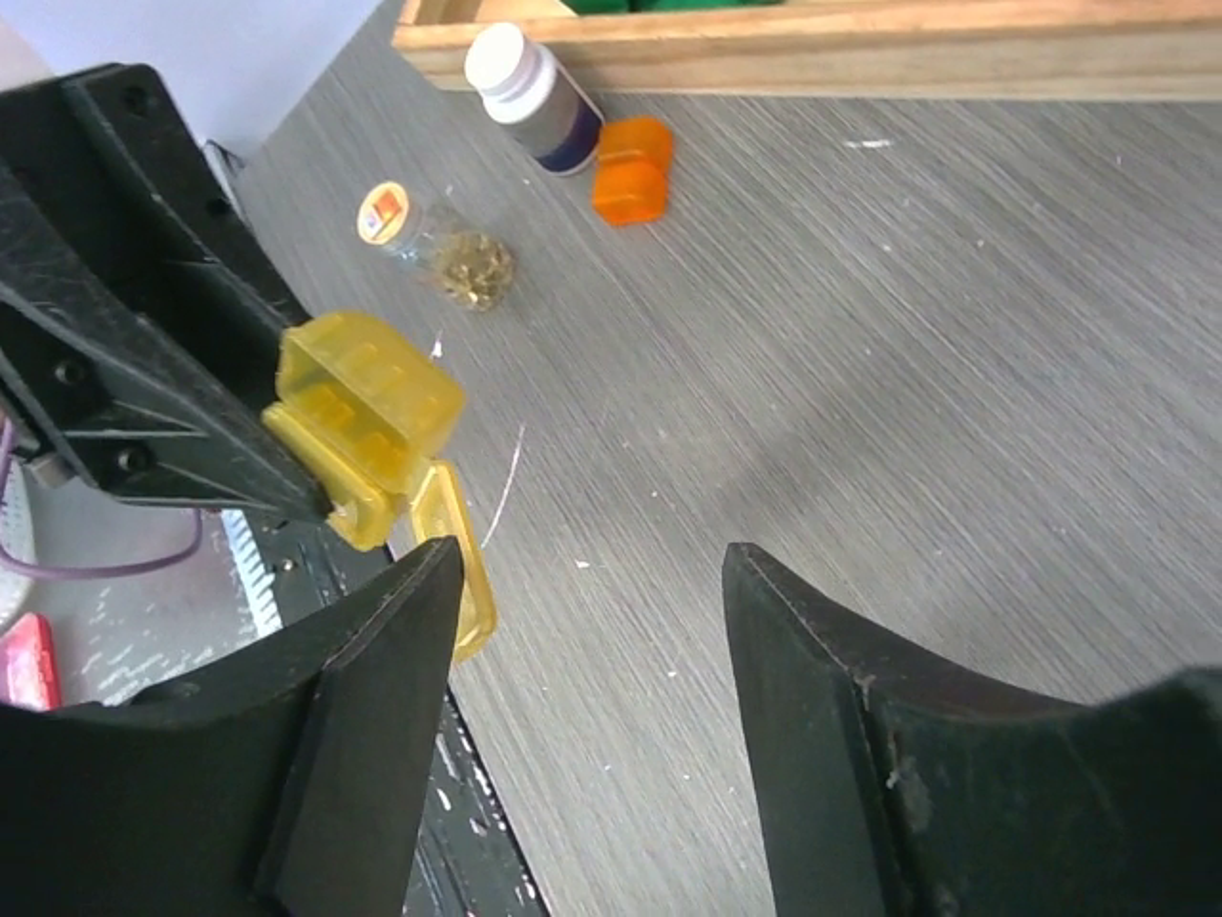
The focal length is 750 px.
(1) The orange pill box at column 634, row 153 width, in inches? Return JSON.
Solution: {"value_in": 1.6}
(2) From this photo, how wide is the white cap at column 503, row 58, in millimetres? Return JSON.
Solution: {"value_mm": 39}
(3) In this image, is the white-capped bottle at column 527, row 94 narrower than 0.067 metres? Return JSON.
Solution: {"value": true}
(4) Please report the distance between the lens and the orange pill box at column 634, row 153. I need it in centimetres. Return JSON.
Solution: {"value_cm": 43.3}
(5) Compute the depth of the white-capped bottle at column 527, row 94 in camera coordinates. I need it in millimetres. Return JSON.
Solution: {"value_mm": 420}
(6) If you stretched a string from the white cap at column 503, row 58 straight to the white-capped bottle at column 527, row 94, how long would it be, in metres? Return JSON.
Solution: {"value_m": 0.022}
